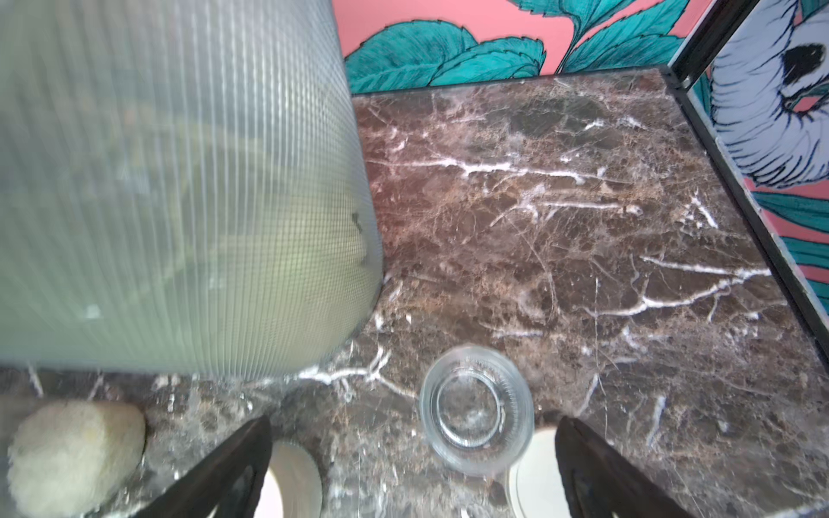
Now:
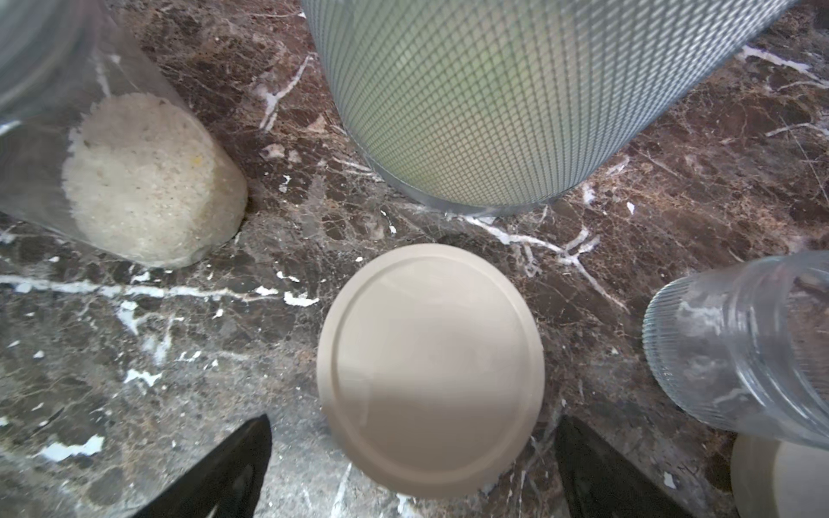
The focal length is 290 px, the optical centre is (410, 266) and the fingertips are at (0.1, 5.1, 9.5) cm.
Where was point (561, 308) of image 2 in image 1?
[373, 416]
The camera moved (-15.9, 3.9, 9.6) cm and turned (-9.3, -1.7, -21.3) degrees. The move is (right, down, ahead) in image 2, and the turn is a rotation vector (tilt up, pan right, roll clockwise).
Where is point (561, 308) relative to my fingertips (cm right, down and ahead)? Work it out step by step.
In image 1: (373, 416)
Lens distortion: small
Corrected for the turn = (373, 416) rotated by (9.3, 1.7, 21.3) degrees = (343, 341)
Parallax in x = 343 - 561 = -218 px
Pixels from centre = 343 - 410 = -67 px
Depth = (focal length * move right - pixels from centre * move ahead) / parallax = (290 * (-15.9) - (-67) * 9.6) / (-218) = (-4611 - (-643.2)) / (-218) = -3967.8 / (-218) = 18.2 cm
Right of the camera = (x - centre x) * depth / focal length = (561 - 410) * 18.2 / 290 = 9.5 cm
Down from the camera = (y - centre y) * depth / focal length = (308 - 266) * 18.2 / 290 = 2.6 cm
Offset = (right, down, depth) - fingertips = (9.5, 2.6, 18.2) - (0.1, 5.1, 9.5) = (9.4, -2.5, 8.7) cm
Would closing now pinch that exact spot? no
